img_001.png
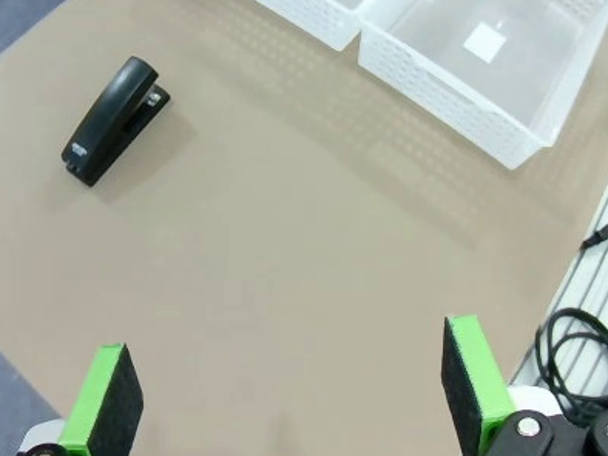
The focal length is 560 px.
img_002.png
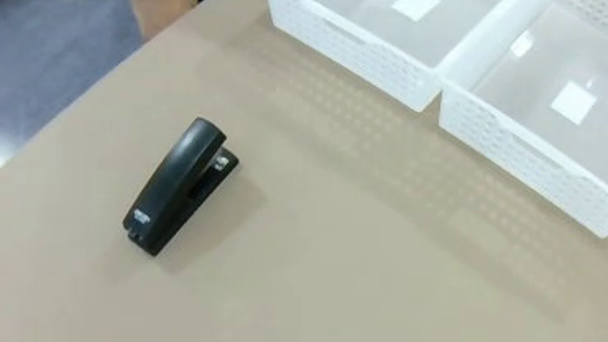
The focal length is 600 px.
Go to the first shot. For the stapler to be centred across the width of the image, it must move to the right.
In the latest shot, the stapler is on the left.
